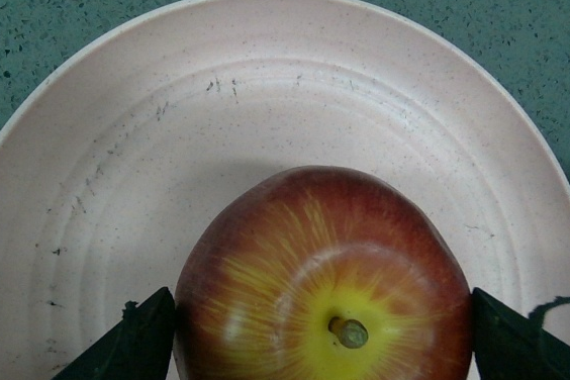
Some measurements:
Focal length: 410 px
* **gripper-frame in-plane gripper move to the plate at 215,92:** left 3.4 cm / up 3.5 cm
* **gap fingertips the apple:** 1.7 cm
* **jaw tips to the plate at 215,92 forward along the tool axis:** 8.0 cm
